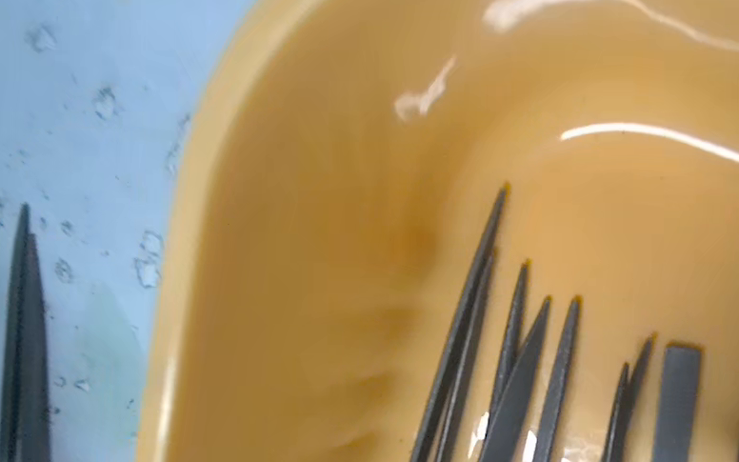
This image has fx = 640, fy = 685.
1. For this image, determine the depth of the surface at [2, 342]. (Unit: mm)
241 mm
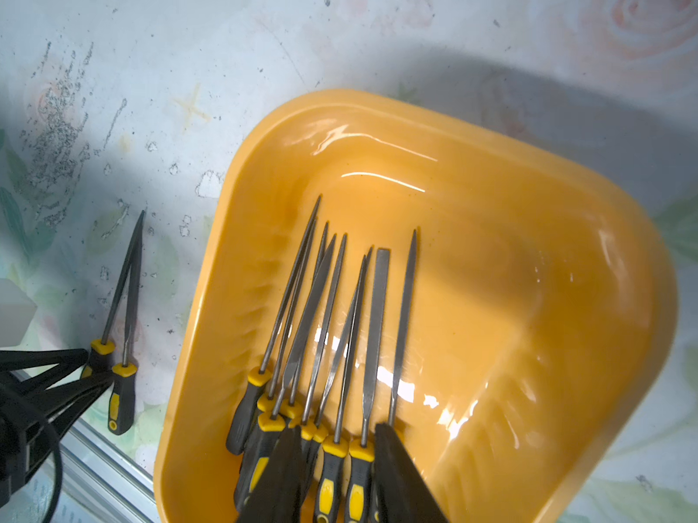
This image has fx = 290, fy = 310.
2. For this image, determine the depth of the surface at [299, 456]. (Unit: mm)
84 mm
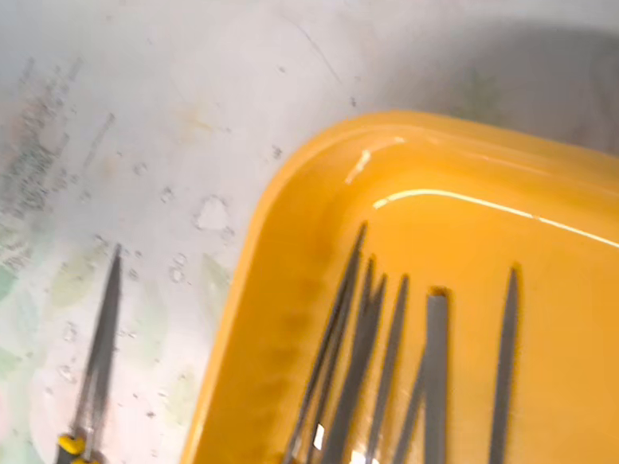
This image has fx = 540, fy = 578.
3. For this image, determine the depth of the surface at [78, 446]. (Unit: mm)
306 mm
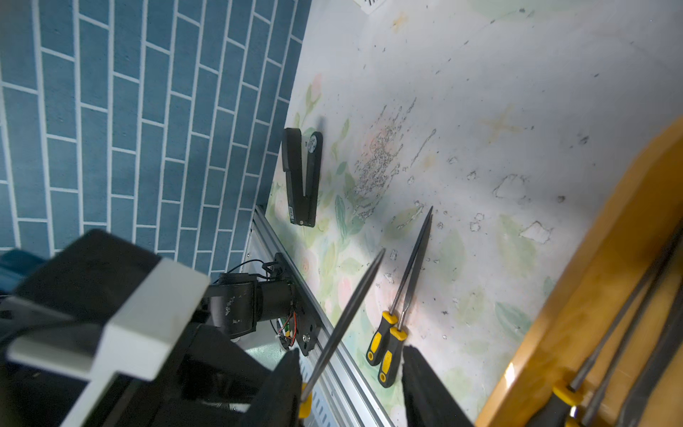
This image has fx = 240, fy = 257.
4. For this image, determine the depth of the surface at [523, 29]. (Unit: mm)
183 mm
